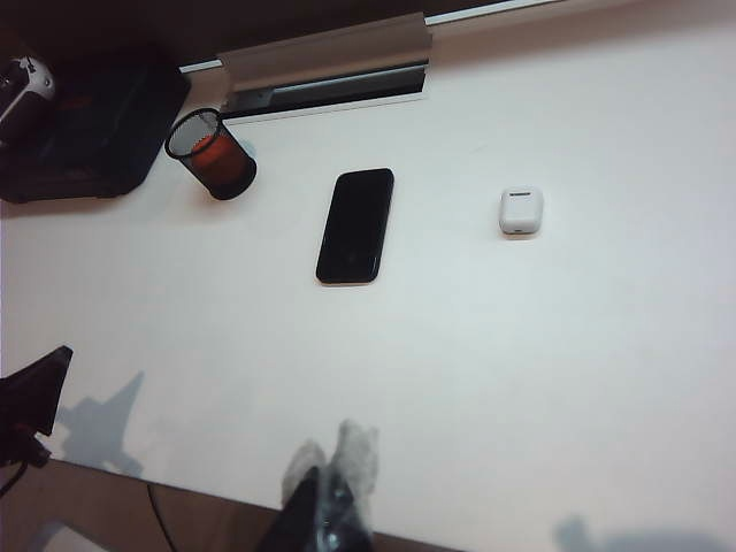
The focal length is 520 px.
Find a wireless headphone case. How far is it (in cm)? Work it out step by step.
Pixel: (522, 211)
Edges: (520, 188), (520, 235)
Size in the image = 235 - 188 = 47 px
Physical size: about 5.4 cm
Distance = focal length * physical size / size in the image = 520 * 5.4 / 47 = 59.7 cm
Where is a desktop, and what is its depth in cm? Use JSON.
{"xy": [598, 345], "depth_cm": 48.8}
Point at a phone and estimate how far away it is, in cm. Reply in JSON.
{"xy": [355, 224], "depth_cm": 65.3}
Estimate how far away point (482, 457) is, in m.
0.48
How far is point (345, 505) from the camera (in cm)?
8.4
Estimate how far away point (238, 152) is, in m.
0.76
